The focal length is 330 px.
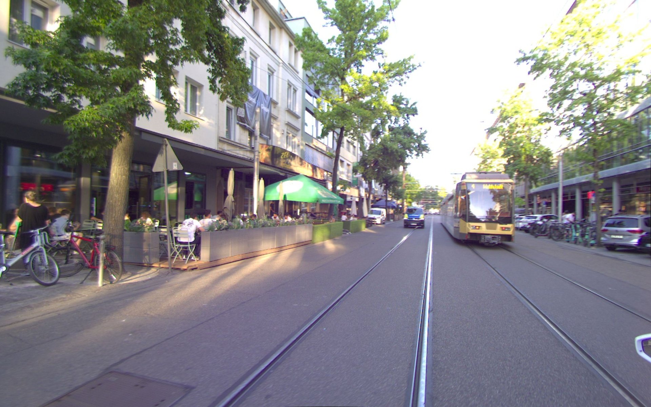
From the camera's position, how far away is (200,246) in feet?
28.8

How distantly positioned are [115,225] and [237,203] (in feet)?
40.8

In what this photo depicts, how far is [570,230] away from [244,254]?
62.6ft

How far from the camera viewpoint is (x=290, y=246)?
13.2 metres

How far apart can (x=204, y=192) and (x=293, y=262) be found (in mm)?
9427

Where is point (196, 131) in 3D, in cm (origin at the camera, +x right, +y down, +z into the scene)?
(-629, -341, 1596)

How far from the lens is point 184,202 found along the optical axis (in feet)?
56.0

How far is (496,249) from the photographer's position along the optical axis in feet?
42.2

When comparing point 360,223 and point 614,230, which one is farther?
point 360,223

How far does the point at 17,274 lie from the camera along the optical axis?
21.8 feet

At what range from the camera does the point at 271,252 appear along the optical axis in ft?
37.8

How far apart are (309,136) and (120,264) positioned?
24025 mm

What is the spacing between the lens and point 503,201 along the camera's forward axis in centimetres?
1889

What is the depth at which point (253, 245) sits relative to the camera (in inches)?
429

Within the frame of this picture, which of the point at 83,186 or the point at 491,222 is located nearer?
the point at 83,186

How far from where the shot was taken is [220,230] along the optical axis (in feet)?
30.3

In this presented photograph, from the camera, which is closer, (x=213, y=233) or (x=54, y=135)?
(x=213, y=233)

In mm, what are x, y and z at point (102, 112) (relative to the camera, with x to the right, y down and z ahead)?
(-4157, -1658, 6165)

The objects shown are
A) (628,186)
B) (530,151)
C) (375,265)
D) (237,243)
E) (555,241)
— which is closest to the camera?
(375,265)

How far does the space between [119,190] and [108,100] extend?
1.98m

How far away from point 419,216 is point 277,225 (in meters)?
21.6

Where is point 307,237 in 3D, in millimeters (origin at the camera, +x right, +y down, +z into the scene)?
(-978, 1416, 15675)

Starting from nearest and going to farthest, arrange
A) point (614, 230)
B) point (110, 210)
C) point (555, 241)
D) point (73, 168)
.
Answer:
point (110, 210) → point (73, 168) → point (614, 230) → point (555, 241)
